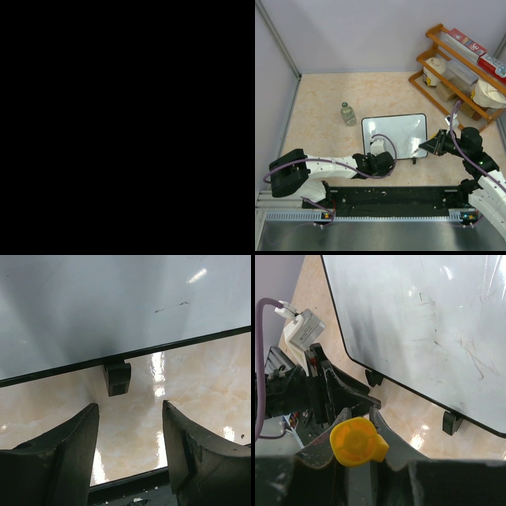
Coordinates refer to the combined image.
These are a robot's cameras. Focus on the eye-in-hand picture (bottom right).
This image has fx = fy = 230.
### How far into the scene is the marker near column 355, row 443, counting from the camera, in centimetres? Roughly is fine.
Approx. 8 cm

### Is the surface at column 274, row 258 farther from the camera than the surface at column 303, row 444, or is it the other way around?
The surface at column 274, row 258

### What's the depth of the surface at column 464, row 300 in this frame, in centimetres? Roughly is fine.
Approx. 20 cm

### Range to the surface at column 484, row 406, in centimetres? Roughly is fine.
Approx. 24 cm

